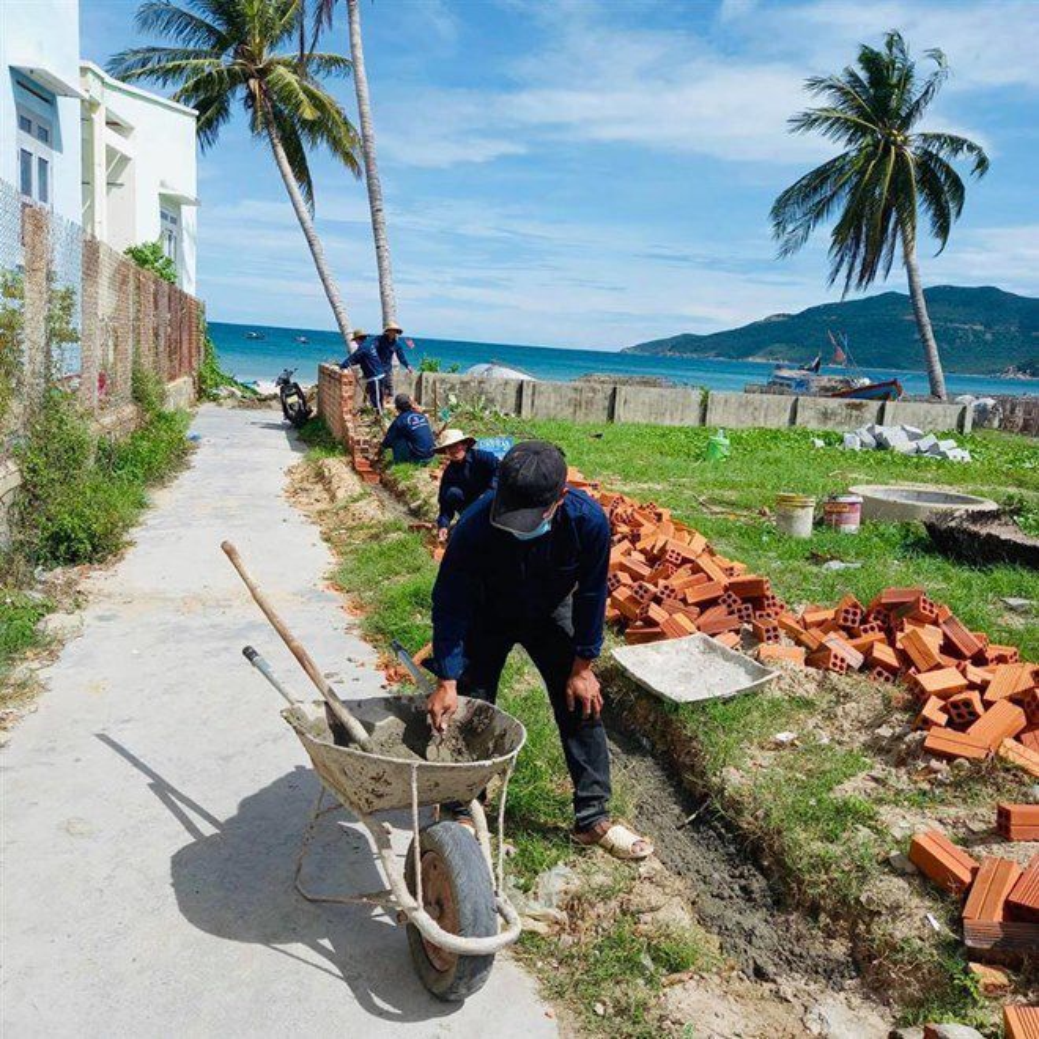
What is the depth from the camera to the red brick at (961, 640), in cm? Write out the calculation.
Opposite edges: (940, 621), (977, 656)
Physical size parallel to the image plane ≈ 29.2 cm
Size in pixels = √((977 - 940)² + (656 - 621)²) = 51 px
Focal length ≈ 950 px
Depth = focal length × physical size / size in pixels = 950 × 29.2 / 51 = 543.9 cm
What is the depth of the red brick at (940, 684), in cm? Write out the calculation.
Opposite edges: (914, 690), (966, 678)
Physical size parallel to the image plane ≈ 27.8 cm
Size in pixels = √((966 - 914)² + (690 - 678)²) = 53 px
Depth = focal length × physical size / size in pixels = 950 × 27.8 / 53 = 498.3 cm
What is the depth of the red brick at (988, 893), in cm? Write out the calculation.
Opposite edges: (1002, 857), (978, 922)
Physical size parallel to the image plane ≈ 24.6 cm
Size in pixels = √((1002 - 978)² + (922 - 857)²) = 69 px
Depth = focal length × physical size / size in pixels = 950 × 24.6 / 69 = 338.7 cm
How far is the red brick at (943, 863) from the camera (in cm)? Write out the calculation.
Opposite edges: (911, 838), (971, 883)
Physical size parallel to the image plane ≈ 28.8 cm
Size in pixels = √((971 - 911)² + (883 - 838)²) = 75 px
Depth = focal length × physical size / size in pixels = 950 × 28.8 / 75 = 364.8 cm
